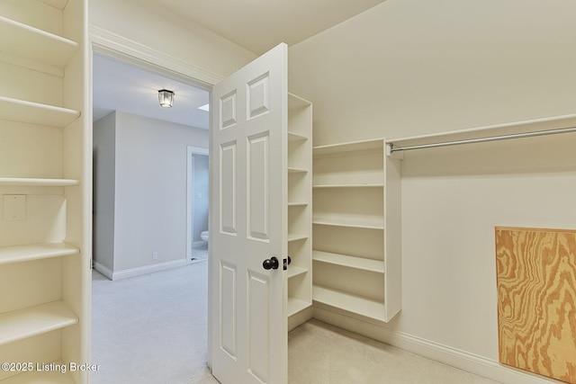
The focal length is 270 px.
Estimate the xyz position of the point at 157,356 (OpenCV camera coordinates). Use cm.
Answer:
(-106, 134, 218)

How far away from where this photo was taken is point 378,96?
229cm

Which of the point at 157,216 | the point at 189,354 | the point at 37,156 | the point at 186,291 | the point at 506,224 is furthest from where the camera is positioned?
the point at 157,216

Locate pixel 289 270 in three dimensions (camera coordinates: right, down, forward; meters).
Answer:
(0.01, 0.62, 2.13)

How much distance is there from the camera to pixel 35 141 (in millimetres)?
1279

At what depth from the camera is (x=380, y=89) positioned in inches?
89.5

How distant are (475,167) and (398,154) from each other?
20.5 inches

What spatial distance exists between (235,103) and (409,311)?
6.87 feet

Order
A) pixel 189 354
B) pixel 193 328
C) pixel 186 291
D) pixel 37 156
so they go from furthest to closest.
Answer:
pixel 186 291, pixel 193 328, pixel 189 354, pixel 37 156

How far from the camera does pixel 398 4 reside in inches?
83.3

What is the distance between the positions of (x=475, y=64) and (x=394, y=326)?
209 centimetres

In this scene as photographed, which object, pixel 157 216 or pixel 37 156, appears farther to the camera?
pixel 157 216

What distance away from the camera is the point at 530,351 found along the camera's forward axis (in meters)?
1.69

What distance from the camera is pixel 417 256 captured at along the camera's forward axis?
2131 mm

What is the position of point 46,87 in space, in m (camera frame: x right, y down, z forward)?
(-1.18, -0.51, 1.30)

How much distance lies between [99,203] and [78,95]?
4072 mm

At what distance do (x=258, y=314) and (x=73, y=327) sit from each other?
34.8 inches

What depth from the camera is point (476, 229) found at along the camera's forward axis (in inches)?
74.1

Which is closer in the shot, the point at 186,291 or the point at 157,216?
the point at 186,291

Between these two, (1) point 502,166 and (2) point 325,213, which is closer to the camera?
(1) point 502,166

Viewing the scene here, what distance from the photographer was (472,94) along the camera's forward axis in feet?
6.13

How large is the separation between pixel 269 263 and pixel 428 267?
53.1 inches

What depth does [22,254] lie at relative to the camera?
1.06m
